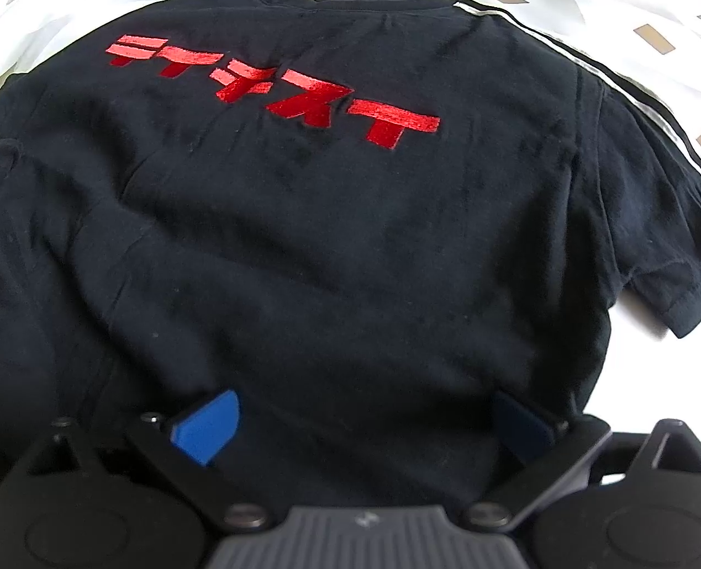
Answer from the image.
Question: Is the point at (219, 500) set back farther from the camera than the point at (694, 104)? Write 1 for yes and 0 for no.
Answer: 0

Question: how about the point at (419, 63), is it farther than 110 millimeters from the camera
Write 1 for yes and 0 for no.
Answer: 1

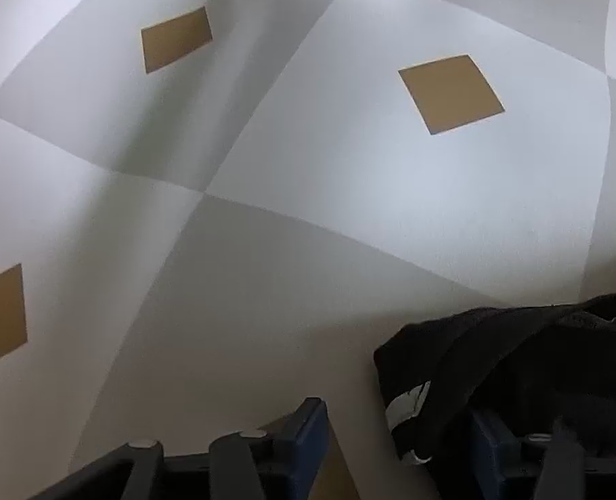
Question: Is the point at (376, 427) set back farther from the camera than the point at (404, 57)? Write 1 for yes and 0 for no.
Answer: 0

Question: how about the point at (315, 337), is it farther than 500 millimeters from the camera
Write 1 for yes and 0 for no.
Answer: 0

